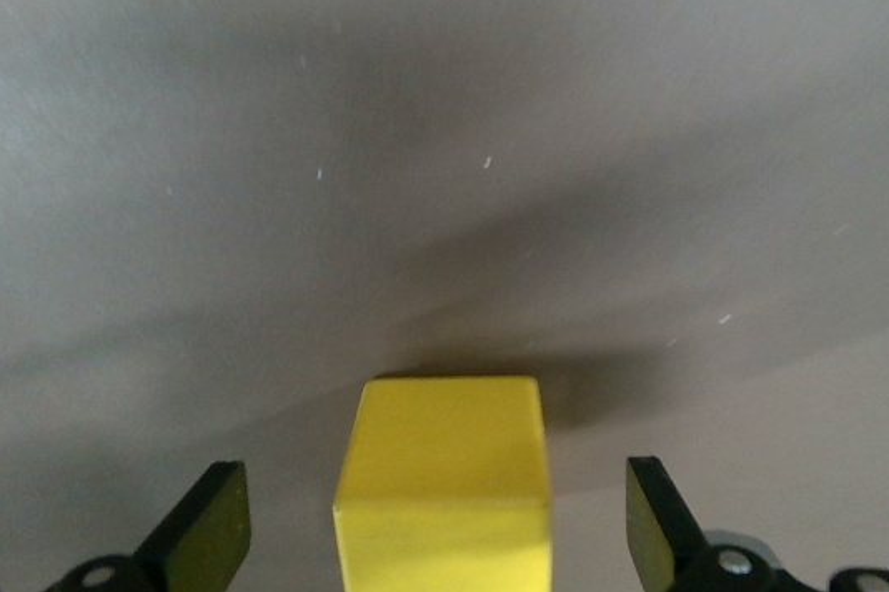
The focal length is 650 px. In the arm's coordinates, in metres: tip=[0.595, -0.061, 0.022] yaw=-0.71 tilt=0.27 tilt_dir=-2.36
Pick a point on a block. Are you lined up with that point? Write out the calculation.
Block: at (443, 503)
Going straight down, the gripper lands at: (437, 471)
Error right in the image ≈ 0.002 m
Error up in the image ≈ 0.003 m
Image right, in the arm's axes = (cos(yaw), sin(yaw)) = (cos(-0.71), sin(-0.71)) = (0.758, -0.652)
Image up, in the arm's axes = (-sin(yaw), cos(yaw)) = (0.652, 0.758)
Move = error right × image right + error up × image up = 0.002 × (0.758, -0.652) + 0.003 × (0.652, 0.758) = (0.003, 0.001) m
Target = tip + move = (0.595, -0.061) + (0.003, 0.001) = (0.598, -0.060) m
Distance to move = √(0.003² + 0.001²) = 0.003 m
Lined up (within 0.02 m)? 0.003 < 0.02, so yes
